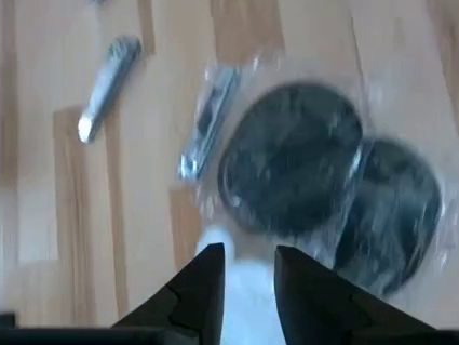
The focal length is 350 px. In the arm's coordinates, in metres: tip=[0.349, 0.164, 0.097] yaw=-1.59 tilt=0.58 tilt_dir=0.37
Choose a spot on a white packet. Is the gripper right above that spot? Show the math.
White packet: at (242, 282)
Where the gripper would land: (278, 257)
Offset right in the image ≈ -0.017 m
Offset up in the image ≈ -0.013 m
Image right, in the arm's axes = (cos(yaw), sin(yaw)) = (cos(-1.59), sin(-1.59)) = (-0.019, -1.000)
Image up, in the arm's axes = (-sin(yaw), cos(yaw)) = (1.000, -0.019)
Move = offset right * image right + offset up * image up = -0.017 * (-0.019, -1.000) + (-0.013) * (1.000, -0.019) = (-0.013, 0.017) m
Target = tip + move = (0.349, 0.164) + (-0.013, 0.017) = (0.336, 0.181) m
Length of the move = sqrt((-0.013)^2 + 0.017^2) = 0.021 m
Lined up (within 0.02 m)? 0.021 >= 0.02, so no
